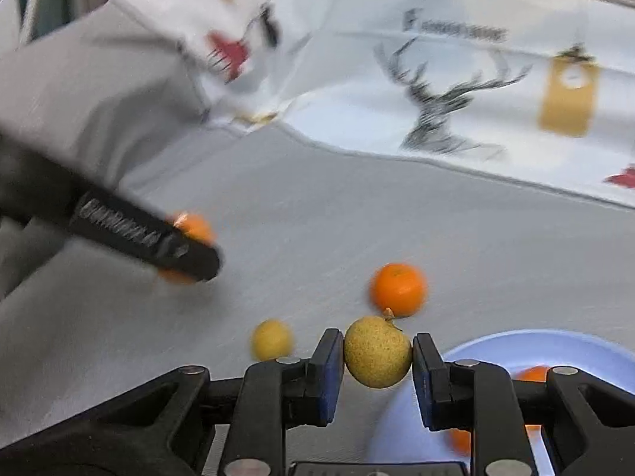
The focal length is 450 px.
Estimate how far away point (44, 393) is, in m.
0.226
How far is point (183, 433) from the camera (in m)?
0.069
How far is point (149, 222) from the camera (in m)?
0.140
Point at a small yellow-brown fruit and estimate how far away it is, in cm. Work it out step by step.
Pixel: (377, 355)
Opposite edges: (365, 316), (389, 386)
Size in pixels = √((389 − 365)² + (386 − 316)²) = 74 px
Actual size ≈ 2.4 cm
Depth = focal length × actual size ÷ size in pixels = 450 × 2.4 ÷ 74 = 14.6 cm
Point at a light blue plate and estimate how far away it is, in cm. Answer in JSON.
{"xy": [401, 441], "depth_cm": 22.2}
